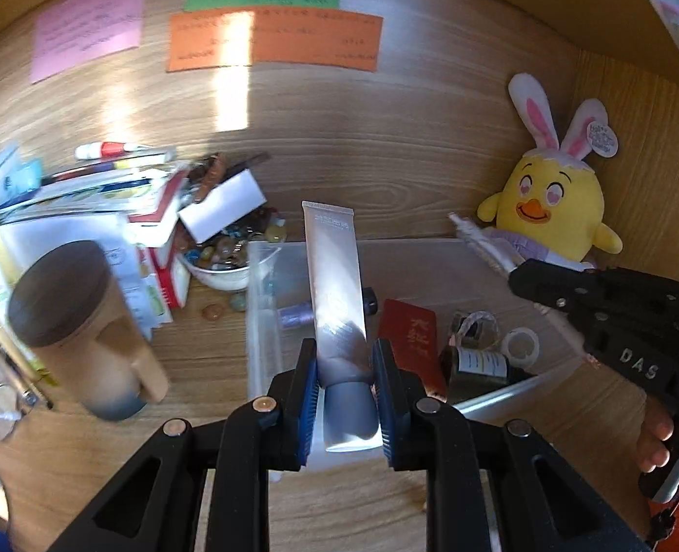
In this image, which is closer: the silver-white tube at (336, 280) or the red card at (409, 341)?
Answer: Of the silver-white tube at (336, 280) and the red card at (409, 341), the camera is closer to the silver-white tube.
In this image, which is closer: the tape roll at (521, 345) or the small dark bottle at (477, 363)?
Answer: Of the tape roll at (521, 345) and the small dark bottle at (477, 363), the camera is closer to the small dark bottle.
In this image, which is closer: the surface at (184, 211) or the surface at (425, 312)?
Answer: Of the surface at (184, 211) and the surface at (425, 312), the camera is closer to the surface at (184, 211).
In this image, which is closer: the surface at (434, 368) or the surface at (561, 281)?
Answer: Of the surface at (434, 368) and the surface at (561, 281), the camera is closer to the surface at (561, 281).
